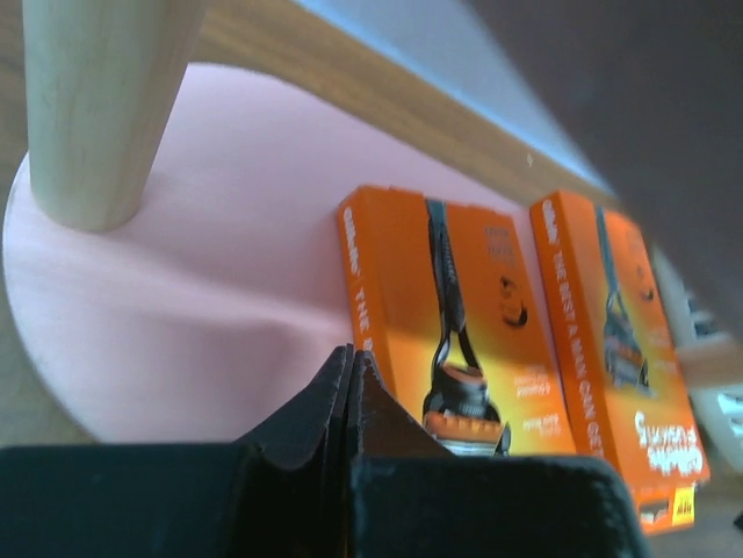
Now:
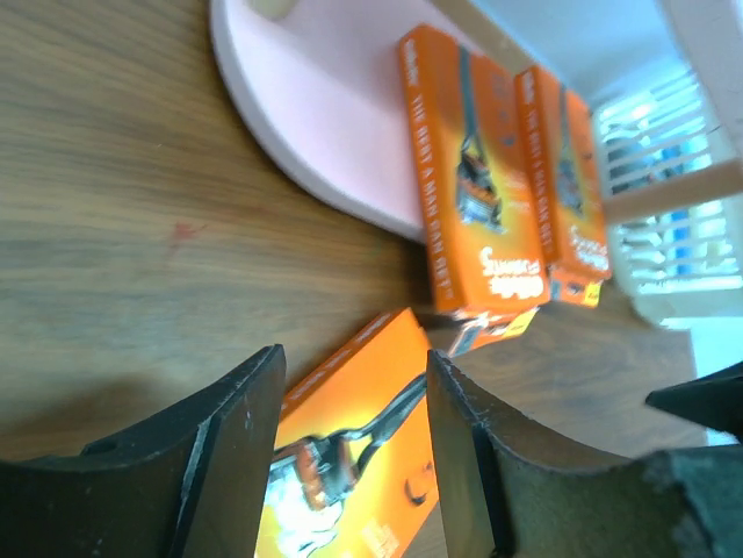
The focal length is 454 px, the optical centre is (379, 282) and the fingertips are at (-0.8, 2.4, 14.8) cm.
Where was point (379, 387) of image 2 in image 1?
out of view
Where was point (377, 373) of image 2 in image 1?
out of view
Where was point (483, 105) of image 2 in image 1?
[473, 275]
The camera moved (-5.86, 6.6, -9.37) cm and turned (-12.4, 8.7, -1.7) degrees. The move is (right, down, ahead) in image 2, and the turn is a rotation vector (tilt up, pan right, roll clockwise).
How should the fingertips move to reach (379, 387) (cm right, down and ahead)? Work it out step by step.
Same point in image 1: out of view, so can't triangulate
Depth ≈ 23.8 cm
Right of the camera = (x − centre x) × depth ÷ focal length = (379 − 379) × 23.8 ÷ 454 = 0.0 cm
Down from the camera = (y − centre y) × depth ÷ focal length = (387 − 282) × 23.8 ÷ 454 = 5.5 cm
Offset = (right, down, depth) − fingertips = (0.0, 5.5, 23.8) − (-0.8, 2.4, 14.8) = (0.8, 3.1, 9.0) cm
Between the fingers? no
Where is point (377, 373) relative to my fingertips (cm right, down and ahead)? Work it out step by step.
Same point in image 1: out of view, so can't triangulate
Depth ≈ 23.9 cm
Right of the camera = (x − centre x) × depth ÷ focal length = (377 − 379) × 23.9 ÷ 454 = -0.1 cm
Down from the camera = (y − centre y) × depth ÷ focal length = (373 − 282) × 23.9 ÷ 454 = 4.8 cm
Offset = (right, down, depth) − fingertips = (-0.1, 4.8, 23.9) − (-0.8, 2.4, 14.8) = (0.7, 2.4, 9.1) cm
Between the fingers? no
